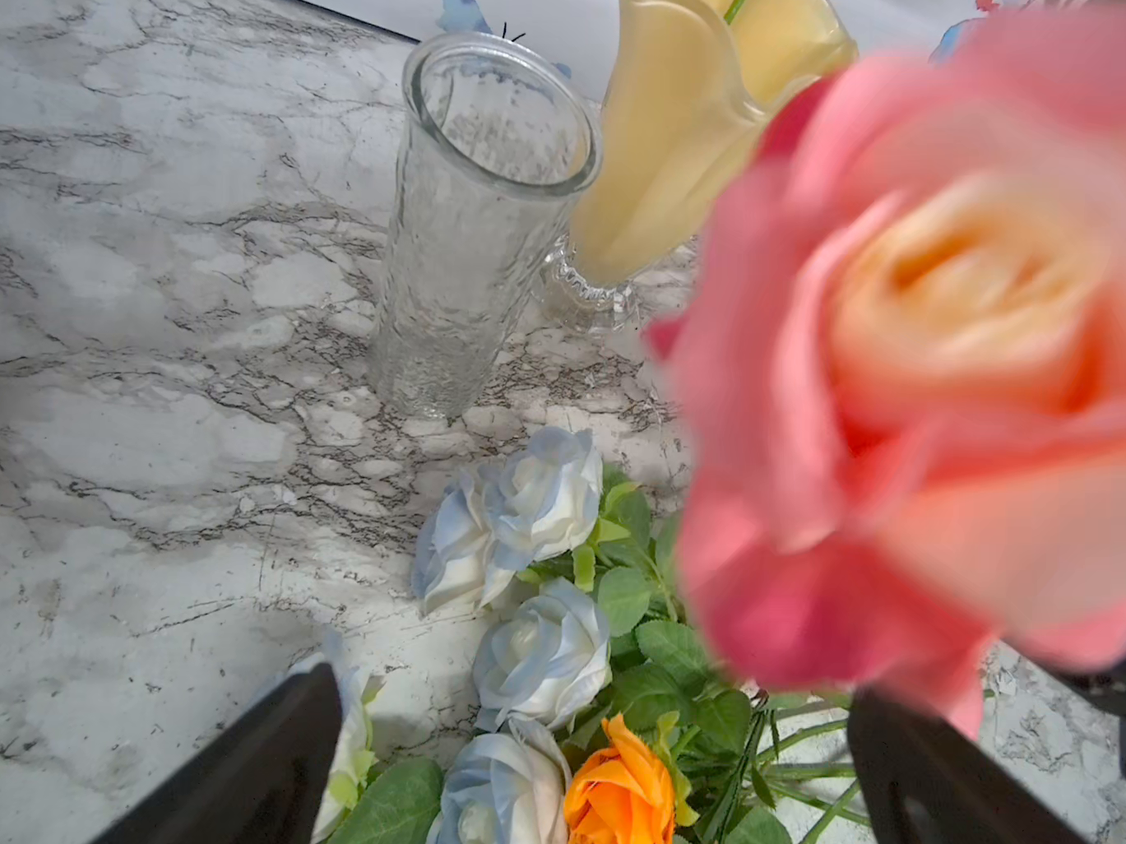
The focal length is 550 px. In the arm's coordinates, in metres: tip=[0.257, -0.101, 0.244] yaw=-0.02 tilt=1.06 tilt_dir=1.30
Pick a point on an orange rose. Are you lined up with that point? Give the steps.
Orange rose: pixel (620, 802)
Going straight down, the gripper lands at: (401, 730)
Error right in the picture ~ 0.079 m
Error up in the picture ~ -0.024 m
Picture right, in the arm's axes = (cos(yaw), sin(yaw)) = (cos(-0.02), sin(-0.02)) = (1.000, -0.020)
Picture up, in the arm's axes = (-sin(yaw), cos(yaw)) = (0.020, 1.000)
Move = error right * picture right + error up * picture up = 0.079 * (1.000, -0.020) + (-0.024) * (0.020, 1.000) = (0.079, -0.026) m
New position = tip + move = (0.257, -0.101) + (0.079, -0.026) = (0.336, -0.127) m
Length of the move = sqrt(0.079**2 + (-0.026)**2) = 0.083 m
Lined up (within 0.02 m)? 0.083 >= 0.02, so no
